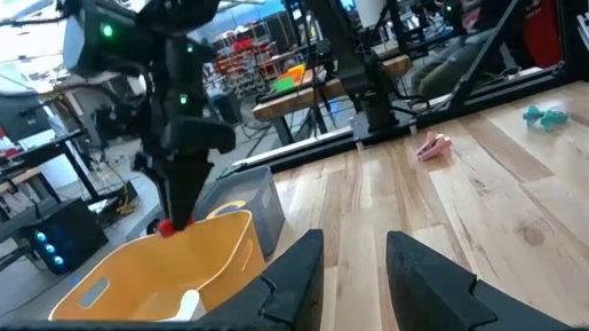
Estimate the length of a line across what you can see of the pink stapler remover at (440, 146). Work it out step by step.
Real size ≈ 4.5 cm
Opposite edges: (422, 146), (451, 146)
Size in the image = 451 − 422 = 29 px
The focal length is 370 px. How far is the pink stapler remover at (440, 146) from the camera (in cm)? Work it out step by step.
Depth = focal length × real size ÷ size in the image = 370 × 4.5 ÷ 29 = 57.4 cm
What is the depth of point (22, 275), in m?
3.304
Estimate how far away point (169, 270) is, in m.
0.487
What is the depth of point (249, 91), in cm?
459.8
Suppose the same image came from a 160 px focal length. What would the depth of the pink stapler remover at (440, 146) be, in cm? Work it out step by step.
Depth = focal length × real size ÷ size in the image = 160 × 4.5 ÷ 29 = 24.8 cm
